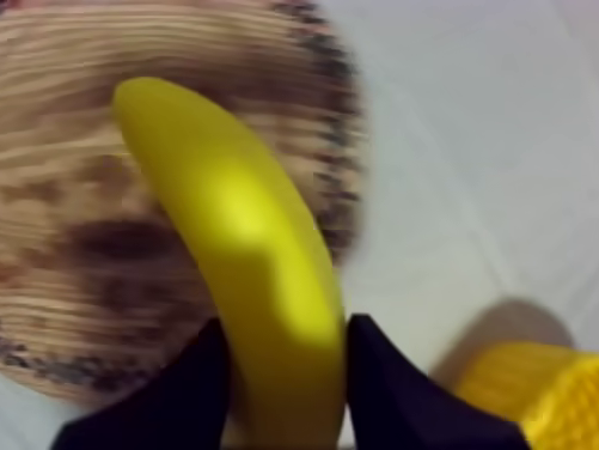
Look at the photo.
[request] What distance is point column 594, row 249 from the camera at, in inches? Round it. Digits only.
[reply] 14
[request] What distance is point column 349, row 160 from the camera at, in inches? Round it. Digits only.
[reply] 11
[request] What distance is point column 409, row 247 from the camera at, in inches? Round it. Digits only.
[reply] 12
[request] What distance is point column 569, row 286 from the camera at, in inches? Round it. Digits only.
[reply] 14
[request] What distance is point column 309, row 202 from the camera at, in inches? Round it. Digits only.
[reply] 11
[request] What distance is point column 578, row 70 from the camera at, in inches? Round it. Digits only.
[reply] 13
